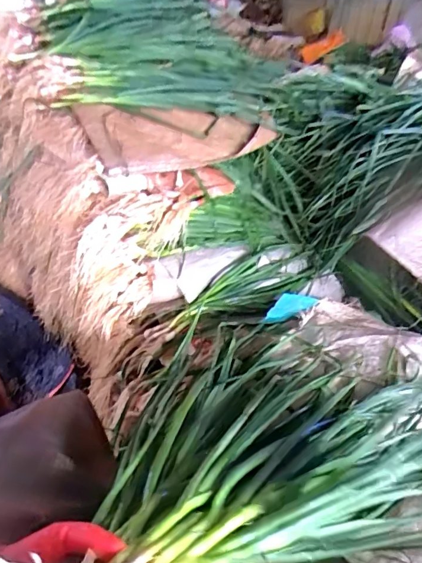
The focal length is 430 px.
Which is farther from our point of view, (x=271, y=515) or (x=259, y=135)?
(x=259, y=135)

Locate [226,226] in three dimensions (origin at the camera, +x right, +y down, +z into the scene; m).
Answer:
(0.034, -0.119, 0.953)

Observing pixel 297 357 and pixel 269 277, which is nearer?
pixel 297 357

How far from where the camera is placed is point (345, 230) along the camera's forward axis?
1.01 m

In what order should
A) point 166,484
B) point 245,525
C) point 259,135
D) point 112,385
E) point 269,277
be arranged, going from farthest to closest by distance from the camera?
point 259,135 → point 269,277 → point 112,385 → point 166,484 → point 245,525

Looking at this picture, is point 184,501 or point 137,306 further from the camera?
point 137,306

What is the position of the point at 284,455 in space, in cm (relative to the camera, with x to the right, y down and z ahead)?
(7.7, 18.1, 43.5)

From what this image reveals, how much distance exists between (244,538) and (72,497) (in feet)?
0.54

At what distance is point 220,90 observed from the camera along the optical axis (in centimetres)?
105.1

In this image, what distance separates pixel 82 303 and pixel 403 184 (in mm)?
717

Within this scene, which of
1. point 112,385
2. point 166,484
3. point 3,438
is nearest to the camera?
point 166,484

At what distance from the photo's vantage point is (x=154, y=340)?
2.452 feet

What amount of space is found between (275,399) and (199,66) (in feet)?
2.73

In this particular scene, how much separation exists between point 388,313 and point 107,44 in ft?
2.91

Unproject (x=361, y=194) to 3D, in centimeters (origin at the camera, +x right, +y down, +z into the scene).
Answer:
(35.0, -19.9, 101.1)

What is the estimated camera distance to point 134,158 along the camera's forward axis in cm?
87.5

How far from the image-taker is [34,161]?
92.3 centimetres

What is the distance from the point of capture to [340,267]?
3.502 ft

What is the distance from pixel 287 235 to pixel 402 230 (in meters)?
0.28

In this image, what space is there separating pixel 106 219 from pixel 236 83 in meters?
0.52

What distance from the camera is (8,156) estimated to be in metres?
0.96

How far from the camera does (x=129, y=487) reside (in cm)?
38.2

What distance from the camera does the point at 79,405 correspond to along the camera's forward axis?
0.53 metres
